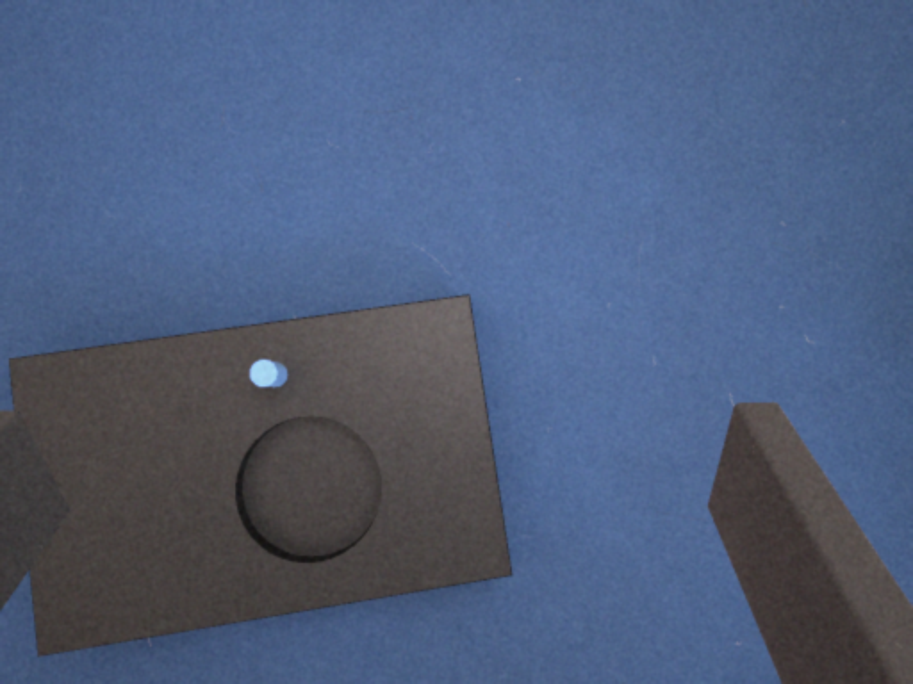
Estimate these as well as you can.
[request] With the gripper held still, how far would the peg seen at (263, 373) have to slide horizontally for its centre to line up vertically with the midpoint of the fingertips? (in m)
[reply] ~0.036 meters
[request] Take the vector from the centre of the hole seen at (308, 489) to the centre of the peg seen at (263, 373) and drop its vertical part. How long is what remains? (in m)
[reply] ~0.031 meters
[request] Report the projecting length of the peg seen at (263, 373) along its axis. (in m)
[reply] ~0.012 meters
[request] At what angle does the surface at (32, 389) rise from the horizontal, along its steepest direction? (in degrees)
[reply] ~0°
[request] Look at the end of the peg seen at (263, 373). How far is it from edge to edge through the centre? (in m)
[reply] ~0.007 meters
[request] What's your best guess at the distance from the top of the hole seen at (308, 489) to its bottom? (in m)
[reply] ~0.007 meters
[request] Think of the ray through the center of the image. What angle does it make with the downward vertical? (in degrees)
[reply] ~6°
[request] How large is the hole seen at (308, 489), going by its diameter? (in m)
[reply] ~0.038 meters
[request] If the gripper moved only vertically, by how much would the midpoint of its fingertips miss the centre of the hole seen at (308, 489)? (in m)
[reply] ~0.029 meters
